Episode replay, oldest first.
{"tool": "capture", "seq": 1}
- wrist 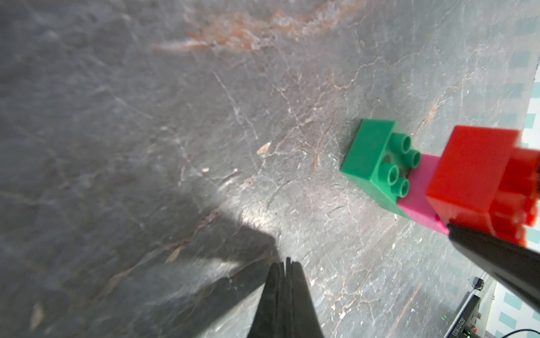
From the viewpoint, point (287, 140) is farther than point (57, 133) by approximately 3.6 centimetres.
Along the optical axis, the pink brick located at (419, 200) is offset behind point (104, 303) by 3.8 centimetres.
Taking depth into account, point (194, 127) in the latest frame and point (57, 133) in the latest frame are 3.2 centimetres apart.
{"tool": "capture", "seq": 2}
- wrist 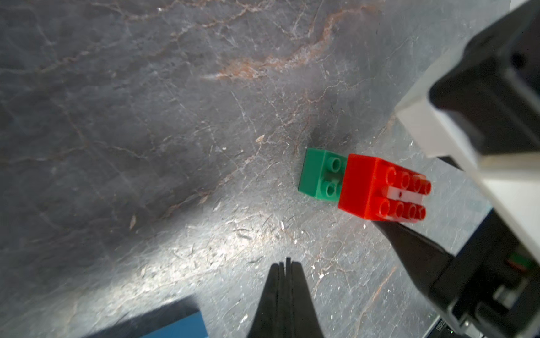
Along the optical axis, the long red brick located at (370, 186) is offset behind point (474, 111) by 5.4 centimetres.
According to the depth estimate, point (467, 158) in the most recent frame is 6.9 centimetres from the camera.
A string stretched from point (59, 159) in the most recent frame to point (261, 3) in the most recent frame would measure 12.2 centimetres.
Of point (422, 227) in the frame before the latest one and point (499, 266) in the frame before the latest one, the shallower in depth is point (499, 266) in the frame before the latest one.
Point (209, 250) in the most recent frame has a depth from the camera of 12.8 centimetres.
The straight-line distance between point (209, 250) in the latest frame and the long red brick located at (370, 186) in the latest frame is 9.7 centimetres.
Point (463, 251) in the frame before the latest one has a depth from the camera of 8.6 centimetres.
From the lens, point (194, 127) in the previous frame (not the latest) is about 7.0 centimetres away.
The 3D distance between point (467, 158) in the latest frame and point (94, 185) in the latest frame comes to 14.7 centimetres.
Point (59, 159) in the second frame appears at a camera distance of 8.9 centimetres.
